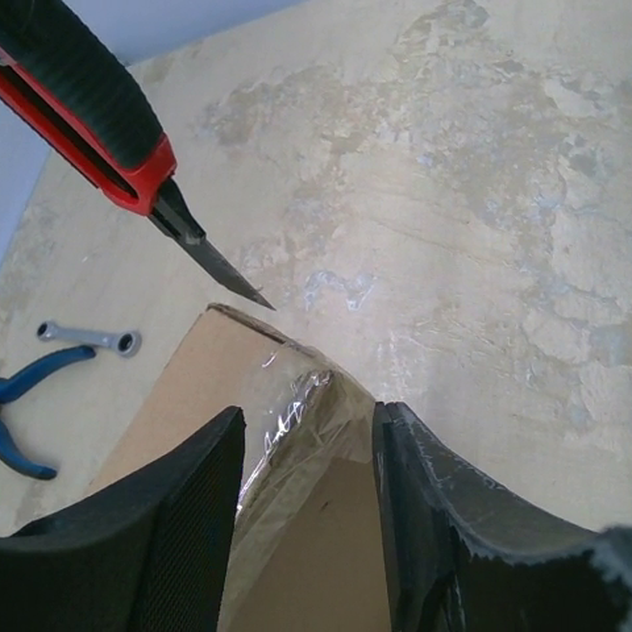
Prompt: Would the red-and-black knife @ (23, 42) take up more of the picture if it were relocated to the small wrench @ (123, 342)'s position?
Response: no

Prompt: Would the small wrench @ (123, 342) be in the half of this photo touching the neighbouring image if the neighbour went on the left?
Response: yes

Prompt: If the camera's view of one object were obstructed by the other after lining them up, which would be getting obstructed, the small wrench @ (123, 342) or the red-and-black knife @ (23, 42)?
Response: the small wrench

